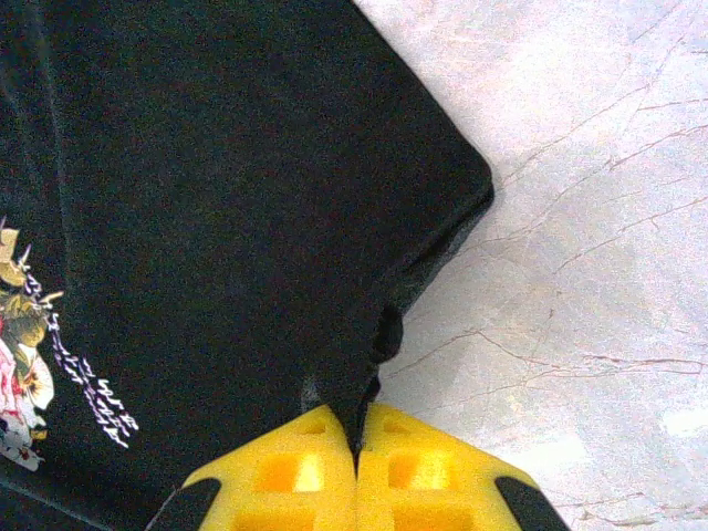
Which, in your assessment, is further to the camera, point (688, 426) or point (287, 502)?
point (688, 426)

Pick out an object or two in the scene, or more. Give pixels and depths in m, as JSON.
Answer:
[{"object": "black fabric", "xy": [221, 221], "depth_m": 0.181}]

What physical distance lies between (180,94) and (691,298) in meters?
0.192

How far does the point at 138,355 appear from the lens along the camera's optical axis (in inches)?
8.42

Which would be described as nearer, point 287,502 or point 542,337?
point 287,502

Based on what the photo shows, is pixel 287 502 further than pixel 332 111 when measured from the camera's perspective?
No

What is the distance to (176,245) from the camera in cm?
19.3

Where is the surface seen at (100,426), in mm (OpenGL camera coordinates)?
(-138, -88, -239)

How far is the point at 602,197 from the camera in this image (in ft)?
0.410

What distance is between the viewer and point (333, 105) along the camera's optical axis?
0.152 metres

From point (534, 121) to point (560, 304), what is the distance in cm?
5.7

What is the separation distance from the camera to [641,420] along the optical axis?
0.131 metres

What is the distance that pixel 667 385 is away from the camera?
0.416 ft

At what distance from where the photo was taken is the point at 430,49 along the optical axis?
0.137 m

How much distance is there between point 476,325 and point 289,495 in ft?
0.334

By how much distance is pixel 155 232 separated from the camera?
0.644 feet

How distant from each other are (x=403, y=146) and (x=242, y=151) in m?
0.066

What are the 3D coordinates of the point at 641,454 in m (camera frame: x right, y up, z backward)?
(0.090, -0.058, -0.133)
